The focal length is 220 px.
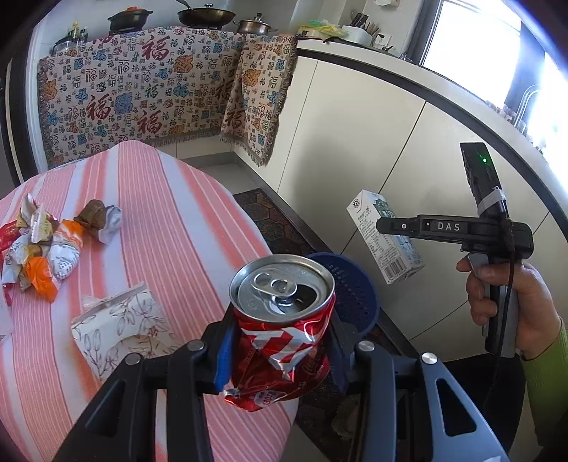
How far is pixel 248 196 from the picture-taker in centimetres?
107.6

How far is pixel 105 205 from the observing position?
24.2 cm

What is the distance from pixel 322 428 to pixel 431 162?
0.80m

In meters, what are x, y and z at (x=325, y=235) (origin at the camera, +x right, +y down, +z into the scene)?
(0.170, -0.027, 0.808)

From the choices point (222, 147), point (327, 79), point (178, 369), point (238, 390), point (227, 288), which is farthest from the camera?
point (222, 147)

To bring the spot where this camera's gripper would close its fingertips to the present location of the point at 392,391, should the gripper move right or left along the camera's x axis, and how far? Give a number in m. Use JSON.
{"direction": "right", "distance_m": 0.035}

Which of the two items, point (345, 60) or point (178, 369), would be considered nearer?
point (178, 369)

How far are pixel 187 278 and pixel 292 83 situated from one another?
80.3cm

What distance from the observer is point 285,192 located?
920 millimetres

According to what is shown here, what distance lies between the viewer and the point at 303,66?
1.938ft

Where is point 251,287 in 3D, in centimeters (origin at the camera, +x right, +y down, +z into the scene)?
(-1.4, 2.1, 10.3)

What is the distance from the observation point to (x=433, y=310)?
504mm

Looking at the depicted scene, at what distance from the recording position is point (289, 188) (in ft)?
2.91

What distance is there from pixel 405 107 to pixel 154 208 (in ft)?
1.94

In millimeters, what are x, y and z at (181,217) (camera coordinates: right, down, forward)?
(-127, -33, 261)

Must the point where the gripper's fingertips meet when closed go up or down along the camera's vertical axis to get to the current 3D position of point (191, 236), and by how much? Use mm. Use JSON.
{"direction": "up", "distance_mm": 43}

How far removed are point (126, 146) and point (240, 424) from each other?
50.2 centimetres

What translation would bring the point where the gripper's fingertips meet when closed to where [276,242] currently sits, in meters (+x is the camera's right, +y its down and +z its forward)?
(-0.016, -0.038, 0.783)

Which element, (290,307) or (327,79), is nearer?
(290,307)

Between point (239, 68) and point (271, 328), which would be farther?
point (239, 68)

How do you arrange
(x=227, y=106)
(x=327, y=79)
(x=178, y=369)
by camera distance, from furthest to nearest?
(x=227, y=106) > (x=327, y=79) > (x=178, y=369)

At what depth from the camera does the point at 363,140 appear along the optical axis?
54.9 centimetres

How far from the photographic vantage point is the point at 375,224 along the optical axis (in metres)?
0.23

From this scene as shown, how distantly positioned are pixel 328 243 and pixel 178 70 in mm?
963

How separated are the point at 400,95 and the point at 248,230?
0.52 meters

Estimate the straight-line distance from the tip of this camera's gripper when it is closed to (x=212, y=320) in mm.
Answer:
93

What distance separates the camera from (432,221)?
15.0 cm
